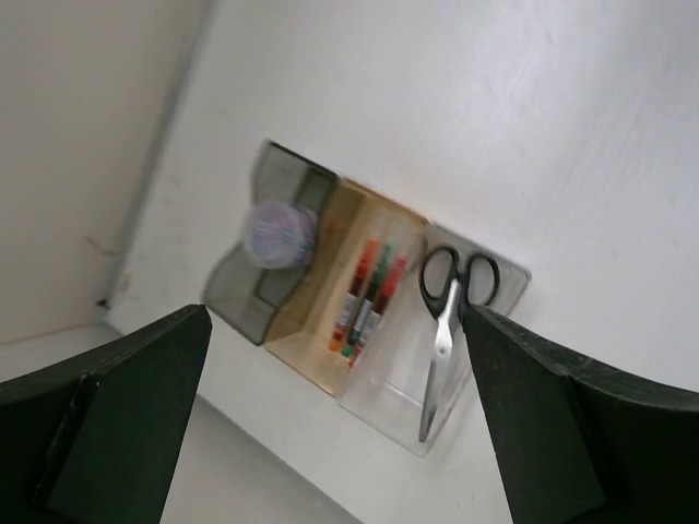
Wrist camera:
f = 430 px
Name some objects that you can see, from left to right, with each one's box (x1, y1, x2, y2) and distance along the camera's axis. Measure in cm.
1. clear plastic tray: [339, 225, 531, 456], 39.4 cm
2. marker pen: [342, 242, 393, 357], 38.6 cm
3. marker pen: [350, 257, 407, 366], 38.8 cm
4. black-handled scissors: [418, 245, 500, 442], 35.2 cm

